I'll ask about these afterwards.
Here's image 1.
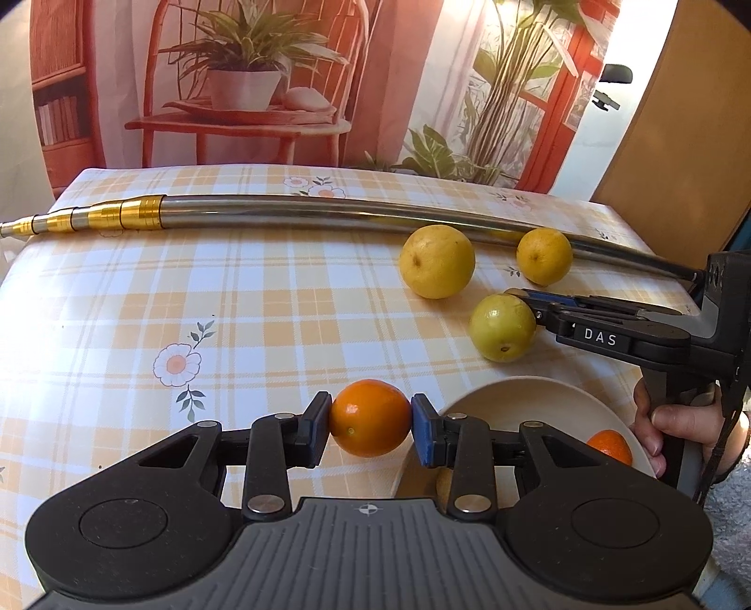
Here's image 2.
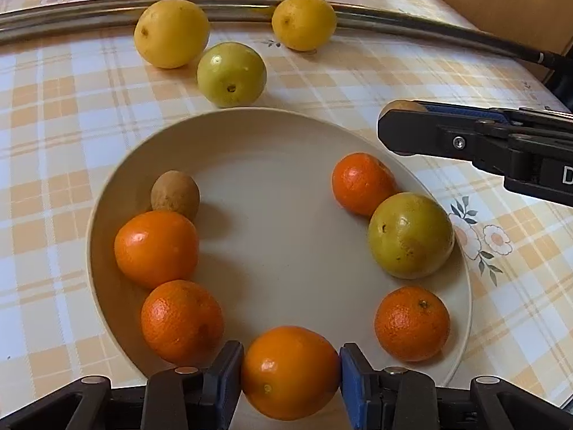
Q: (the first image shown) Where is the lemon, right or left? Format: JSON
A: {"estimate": "right"}
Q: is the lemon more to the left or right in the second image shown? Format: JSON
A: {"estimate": "left"}
